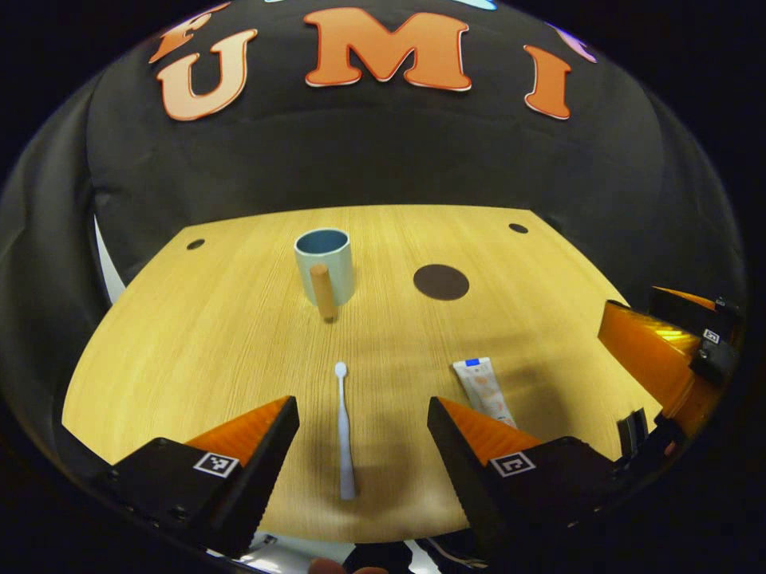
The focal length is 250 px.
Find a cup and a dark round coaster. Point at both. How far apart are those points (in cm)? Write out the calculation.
Cup: at (321, 244), depth ≈ 38.9 cm
Dark round coaster: at (439, 280), depth ≈ 41.3 cm
Difference across the image ≈ 20.2 cm
Depth difference = 41.3 - 38.9 = 2.4 cm
Distance = sqrt(difference across the image^2 + depth difference^2) = sqrt(20.2^2 + 2.4^2) = 20.3 cm
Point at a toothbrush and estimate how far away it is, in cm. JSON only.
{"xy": [340, 365], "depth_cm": 29.4}
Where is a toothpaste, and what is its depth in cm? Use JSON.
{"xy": [475, 369], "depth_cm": 26.4}
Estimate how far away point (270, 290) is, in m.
0.414
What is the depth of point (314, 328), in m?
0.346
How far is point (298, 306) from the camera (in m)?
0.382
